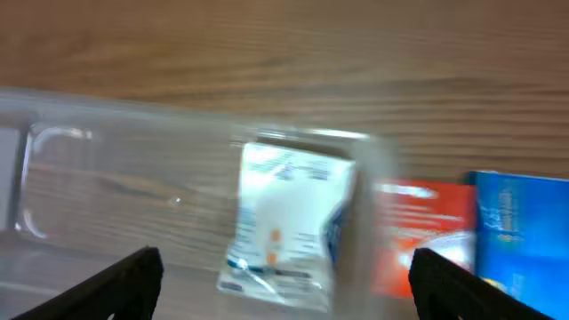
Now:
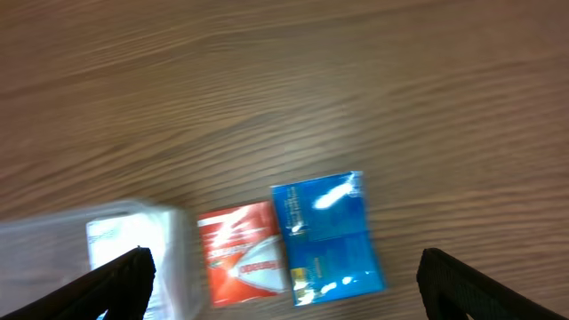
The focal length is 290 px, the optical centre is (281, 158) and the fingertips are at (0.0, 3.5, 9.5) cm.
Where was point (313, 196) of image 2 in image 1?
[537, 200]
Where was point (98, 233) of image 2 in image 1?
[261, 161]
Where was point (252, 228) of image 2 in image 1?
[440, 213]
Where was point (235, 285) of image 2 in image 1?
[400, 275]
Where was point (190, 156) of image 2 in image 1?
[364, 101]
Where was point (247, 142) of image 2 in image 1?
[446, 106]
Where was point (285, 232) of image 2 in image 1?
[485, 231]
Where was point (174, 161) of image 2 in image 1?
[343, 100]
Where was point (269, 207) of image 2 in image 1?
[471, 195]
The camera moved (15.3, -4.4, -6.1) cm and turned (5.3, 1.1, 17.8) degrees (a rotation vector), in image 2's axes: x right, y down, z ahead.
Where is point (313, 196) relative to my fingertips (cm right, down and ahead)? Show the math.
In image 1: (537, 200)
Lens distortion: small
With the camera's turn undone = (537, 200) rotated by (-5.3, -1.1, -17.8) degrees = (533, 147)
Shift in x = 533 - 313 = 220 px
Pixels from centre = 533 - 281 = 252 px
Depth = (focal length * move right - pixels from centre * move ahead) / shift = (290 * 15.3 - 252 * (-6.1)) / 220 = (4437 - (-1537.2)) / 220 = 5974.2 / 220 = 27.2 cm
Right of the camera = (x - centre x) * depth / focal length = (313 - 281) * 27.2 / 290 = 3.0 cm
Down from the camera = (y - centre y) * depth / focal length = (196 - 158) * 27.2 / 290 = 3.6 cm
From the fingertips = (right, down, depth) - fingertips = (3.0, 3.6, 27.2) - (0.0, 3.5, 9.5) = (3.0, 0.1, 17.7) cm
Is that point where the fingertips would close? no
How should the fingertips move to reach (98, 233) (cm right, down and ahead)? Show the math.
In image 1: (261, 161)
Lens distortion: small
With the camera's turn undone = (261, 161) rotated by (-5.3, -1.1, -17.8) degrees = (261, 194)
Shift in x = 261 - 98 = 163 px
Pixels from centre = 261 - 281 = -20 px
Depth = (focal length * move right - pixels from centre * move ahead) / shift = (290 * 15.3 - (-20) * (-6.1)) / 163 = (4437 - 122) / 163 = 4315 / 163 = 26.5 cm
Right of the camera ≈ -17.0 cm
Down from the camera ≈ 6.9 cm
From the fingertips = (right, down, depth) - fingertips = (-17.0, 6.9, 26.5) - (0.0, 3.5, 9.5) = (-17.0, 3.4, 17.0) cm
Is that point where the fingertips would close? no
